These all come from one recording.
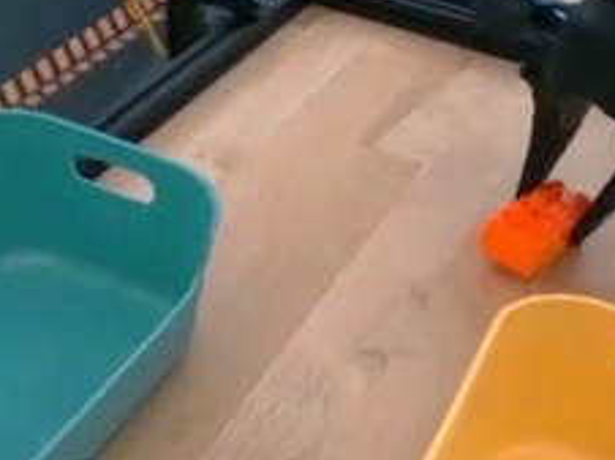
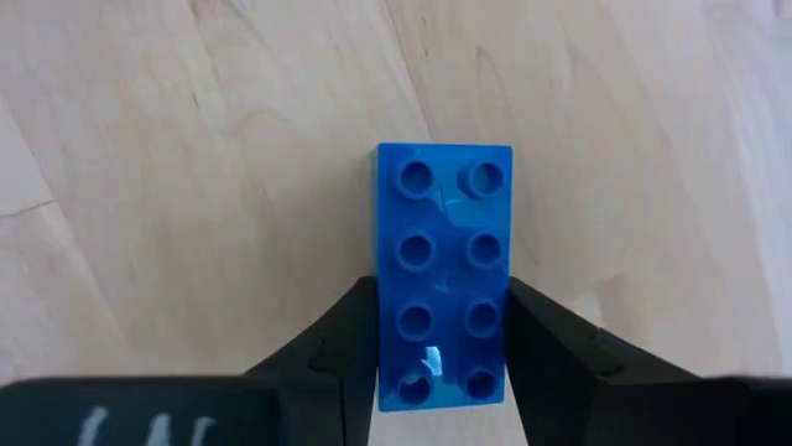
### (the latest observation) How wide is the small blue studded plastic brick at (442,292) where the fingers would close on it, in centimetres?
3.2 centimeters

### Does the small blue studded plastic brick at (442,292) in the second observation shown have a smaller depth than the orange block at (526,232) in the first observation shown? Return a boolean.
true

